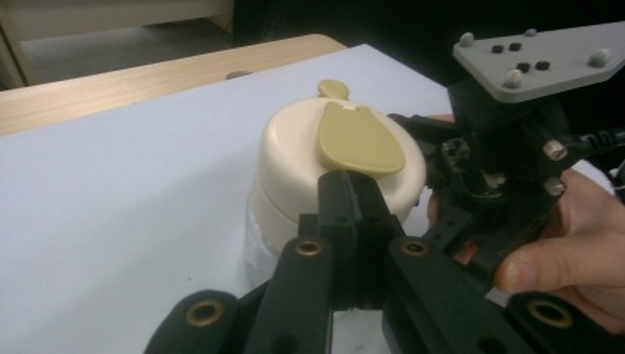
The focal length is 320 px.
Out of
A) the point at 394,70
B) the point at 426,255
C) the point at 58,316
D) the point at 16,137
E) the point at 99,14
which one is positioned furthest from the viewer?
the point at 99,14

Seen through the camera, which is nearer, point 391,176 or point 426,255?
point 426,255

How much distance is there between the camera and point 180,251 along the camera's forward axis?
214 millimetres

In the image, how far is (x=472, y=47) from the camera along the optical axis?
5.57 inches

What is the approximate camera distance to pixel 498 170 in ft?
0.453

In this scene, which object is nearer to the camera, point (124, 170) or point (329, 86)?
point (329, 86)

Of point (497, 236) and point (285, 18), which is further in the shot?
point (285, 18)

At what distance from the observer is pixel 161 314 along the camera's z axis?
0.184 meters

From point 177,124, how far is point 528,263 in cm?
28.9

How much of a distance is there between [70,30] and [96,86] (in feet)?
3.667

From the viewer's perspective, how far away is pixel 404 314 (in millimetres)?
68

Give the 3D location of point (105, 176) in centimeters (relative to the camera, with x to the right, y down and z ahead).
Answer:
(-15.8, -0.1, 24.2)

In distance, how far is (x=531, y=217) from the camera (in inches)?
5.12

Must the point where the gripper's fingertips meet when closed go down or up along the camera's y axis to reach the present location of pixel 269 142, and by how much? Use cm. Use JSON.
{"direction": "up", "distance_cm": 2.2}

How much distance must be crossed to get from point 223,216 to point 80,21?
1345 millimetres

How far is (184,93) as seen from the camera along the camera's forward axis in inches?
13.33

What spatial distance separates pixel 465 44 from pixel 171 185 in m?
0.219

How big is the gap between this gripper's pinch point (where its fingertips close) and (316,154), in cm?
2.2

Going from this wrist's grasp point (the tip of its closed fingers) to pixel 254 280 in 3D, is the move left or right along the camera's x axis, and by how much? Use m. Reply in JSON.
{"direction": "left", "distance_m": 0.045}

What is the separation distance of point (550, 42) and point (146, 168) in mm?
268

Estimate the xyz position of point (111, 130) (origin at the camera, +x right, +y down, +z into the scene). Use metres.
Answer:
(-0.176, -0.041, 0.278)

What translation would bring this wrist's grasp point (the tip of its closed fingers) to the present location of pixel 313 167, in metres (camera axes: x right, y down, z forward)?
(-0.009, -0.011, 0.002)

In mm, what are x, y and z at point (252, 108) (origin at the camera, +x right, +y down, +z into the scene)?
(-65, -75, 347)

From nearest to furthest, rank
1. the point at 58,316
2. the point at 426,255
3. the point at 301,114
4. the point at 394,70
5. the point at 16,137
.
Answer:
the point at 426,255
the point at 301,114
the point at 58,316
the point at 16,137
the point at 394,70

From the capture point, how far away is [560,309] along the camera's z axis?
56 millimetres

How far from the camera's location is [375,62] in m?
0.507
